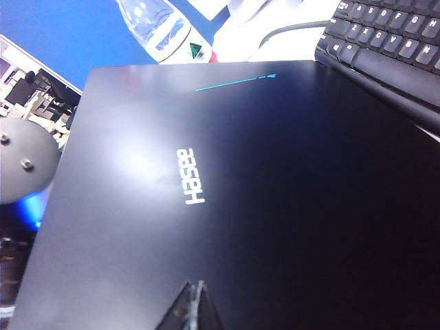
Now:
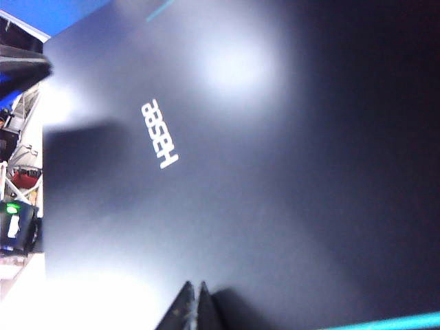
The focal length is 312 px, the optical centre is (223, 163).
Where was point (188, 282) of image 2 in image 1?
on the gripper
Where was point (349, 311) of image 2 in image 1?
out of view
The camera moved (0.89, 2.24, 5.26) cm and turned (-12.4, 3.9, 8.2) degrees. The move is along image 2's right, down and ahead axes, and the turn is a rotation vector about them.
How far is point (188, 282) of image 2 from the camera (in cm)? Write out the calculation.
In image 1: it moves with the camera, so can't triangulate
Depth ~ 9.2 cm
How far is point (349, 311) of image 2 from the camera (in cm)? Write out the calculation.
In image 1: out of view, so can't triangulate
Depth ~ 8.0 cm
